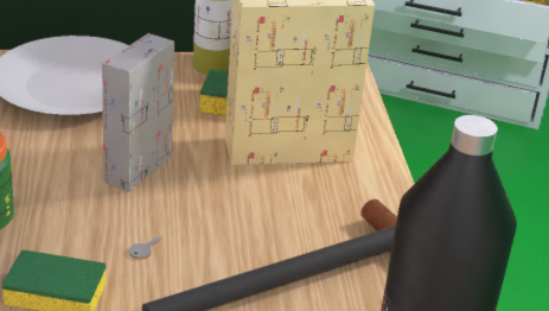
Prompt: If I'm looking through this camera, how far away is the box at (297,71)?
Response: 119 cm

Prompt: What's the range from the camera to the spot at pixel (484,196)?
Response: 76 cm

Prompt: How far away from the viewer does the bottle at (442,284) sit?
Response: 78 cm

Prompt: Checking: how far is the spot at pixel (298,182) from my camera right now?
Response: 123 cm

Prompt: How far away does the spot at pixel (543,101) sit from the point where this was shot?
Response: 274 cm

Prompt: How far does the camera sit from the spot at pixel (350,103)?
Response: 123 cm

